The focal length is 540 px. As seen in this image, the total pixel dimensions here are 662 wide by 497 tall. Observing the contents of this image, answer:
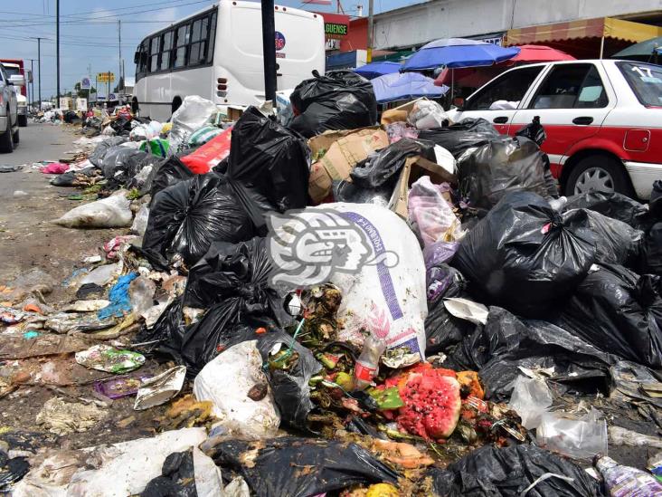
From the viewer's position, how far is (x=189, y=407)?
2.24 meters

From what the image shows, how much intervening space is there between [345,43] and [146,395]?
73.4 feet

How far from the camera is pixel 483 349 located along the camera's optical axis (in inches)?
107

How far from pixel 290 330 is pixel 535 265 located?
4.16 ft

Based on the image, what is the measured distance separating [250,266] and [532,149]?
7.35 feet

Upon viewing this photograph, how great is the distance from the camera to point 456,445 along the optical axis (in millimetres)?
2213

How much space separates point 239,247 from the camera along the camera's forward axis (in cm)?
306

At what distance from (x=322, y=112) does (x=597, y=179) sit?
7.71ft

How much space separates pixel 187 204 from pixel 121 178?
3131 millimetres

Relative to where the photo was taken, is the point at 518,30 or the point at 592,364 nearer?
the point at 592,364

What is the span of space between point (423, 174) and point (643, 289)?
162 cm

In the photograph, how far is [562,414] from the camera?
2.26 m

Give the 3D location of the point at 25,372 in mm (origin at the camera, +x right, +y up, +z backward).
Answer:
(-1468, -596, -2584)

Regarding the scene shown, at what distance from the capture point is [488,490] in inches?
66.9

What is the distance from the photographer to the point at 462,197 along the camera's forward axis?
386cm

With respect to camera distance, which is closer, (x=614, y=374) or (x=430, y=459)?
(x=430, y=459)

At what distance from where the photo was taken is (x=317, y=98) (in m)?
4.62

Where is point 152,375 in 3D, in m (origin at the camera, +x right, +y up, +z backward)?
(-0.89, -0.63, -2.67)

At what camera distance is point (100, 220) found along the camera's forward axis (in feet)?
16.1

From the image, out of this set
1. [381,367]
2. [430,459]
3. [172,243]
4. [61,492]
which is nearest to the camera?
[61,492]

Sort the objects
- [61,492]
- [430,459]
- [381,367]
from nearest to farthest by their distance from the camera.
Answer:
[61,492] < [430,459] < [381,367]

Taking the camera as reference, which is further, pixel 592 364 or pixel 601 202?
pixel 601 202

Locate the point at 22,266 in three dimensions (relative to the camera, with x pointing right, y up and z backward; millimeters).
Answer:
(-2299, -135, -4000)
